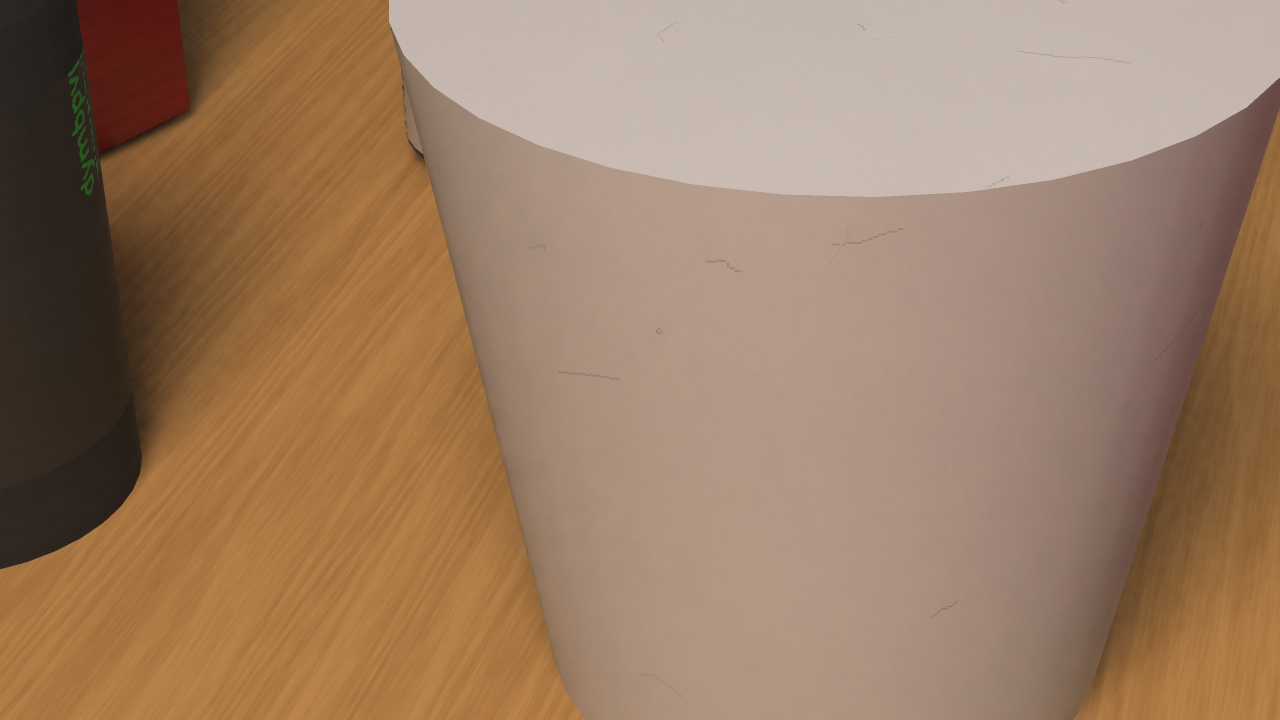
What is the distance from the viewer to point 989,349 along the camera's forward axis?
30.1cm

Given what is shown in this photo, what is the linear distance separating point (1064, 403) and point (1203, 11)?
55mm

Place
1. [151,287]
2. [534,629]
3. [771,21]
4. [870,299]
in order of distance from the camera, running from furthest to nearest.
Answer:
1. [151,287]
2. [534,629]
3. [771,21]
4. [870,299]

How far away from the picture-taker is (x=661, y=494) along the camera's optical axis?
1.057ft

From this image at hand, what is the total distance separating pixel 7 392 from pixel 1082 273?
0.582 ft

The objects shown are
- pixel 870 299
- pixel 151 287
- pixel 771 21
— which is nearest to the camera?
pixel 870 299

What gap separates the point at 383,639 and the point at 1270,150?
0.763ft

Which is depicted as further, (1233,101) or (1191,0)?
(1191,0)

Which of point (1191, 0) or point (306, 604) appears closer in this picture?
point (1191, 0)

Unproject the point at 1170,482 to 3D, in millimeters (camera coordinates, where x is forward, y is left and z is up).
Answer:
(422, -88, -20)

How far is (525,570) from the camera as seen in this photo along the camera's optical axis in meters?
0.404

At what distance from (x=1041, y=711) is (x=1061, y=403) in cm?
6.3

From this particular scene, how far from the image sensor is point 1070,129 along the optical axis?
29.7 cm

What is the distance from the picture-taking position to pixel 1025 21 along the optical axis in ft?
1.058

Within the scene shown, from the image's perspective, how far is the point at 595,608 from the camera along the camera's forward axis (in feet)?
1.143

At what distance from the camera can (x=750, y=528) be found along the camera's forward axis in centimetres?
32.0

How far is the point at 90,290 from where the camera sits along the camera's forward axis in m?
0.400

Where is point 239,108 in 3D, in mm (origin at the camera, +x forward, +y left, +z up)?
(548, 87, 54)

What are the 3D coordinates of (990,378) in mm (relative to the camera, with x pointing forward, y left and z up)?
(304, -42, -2)

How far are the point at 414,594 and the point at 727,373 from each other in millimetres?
112

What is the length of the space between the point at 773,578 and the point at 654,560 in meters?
0.017

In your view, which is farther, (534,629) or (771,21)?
(534,629)

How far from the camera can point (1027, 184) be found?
0.936 feet
